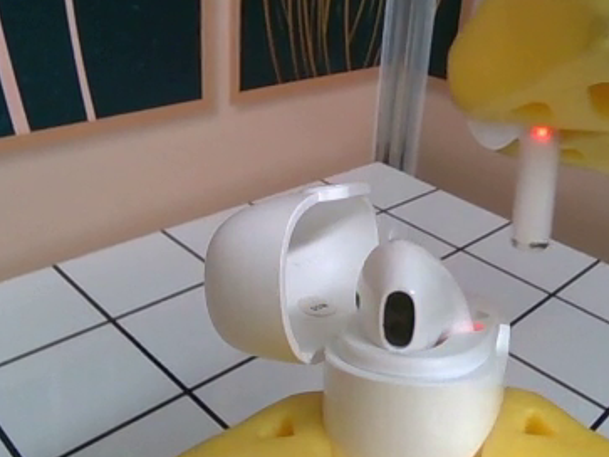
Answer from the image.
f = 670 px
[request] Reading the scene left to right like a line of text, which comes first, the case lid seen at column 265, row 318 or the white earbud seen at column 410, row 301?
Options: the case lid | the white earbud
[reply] the case lid
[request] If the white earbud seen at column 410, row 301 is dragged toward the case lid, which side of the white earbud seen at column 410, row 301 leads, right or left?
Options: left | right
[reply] left
